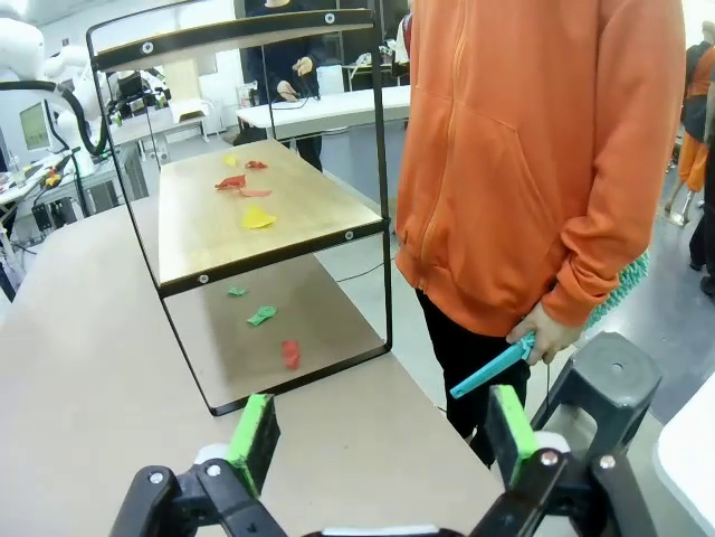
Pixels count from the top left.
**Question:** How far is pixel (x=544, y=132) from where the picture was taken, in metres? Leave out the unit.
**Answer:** 0.429

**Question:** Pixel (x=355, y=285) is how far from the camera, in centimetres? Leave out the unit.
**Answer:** 206.3

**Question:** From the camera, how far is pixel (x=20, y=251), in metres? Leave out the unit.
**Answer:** 1.859

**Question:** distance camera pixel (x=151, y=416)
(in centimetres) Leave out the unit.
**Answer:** 38.1

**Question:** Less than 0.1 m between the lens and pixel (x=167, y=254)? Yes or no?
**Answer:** no

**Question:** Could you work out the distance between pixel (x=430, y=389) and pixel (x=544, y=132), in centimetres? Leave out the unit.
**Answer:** 115.5

